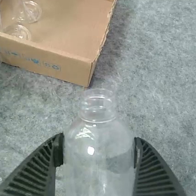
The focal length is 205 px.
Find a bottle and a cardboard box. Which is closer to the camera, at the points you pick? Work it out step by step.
Bottle: pixel (98, 172), depth ≈ 13.4 cm
Cardboard box: pixel (60, 61), depth ≈ 21.3 cm
Comparison: 13.4 < 21.3
Answer: bottle
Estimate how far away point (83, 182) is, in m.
0.138
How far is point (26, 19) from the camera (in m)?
0.290
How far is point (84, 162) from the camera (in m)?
0.133
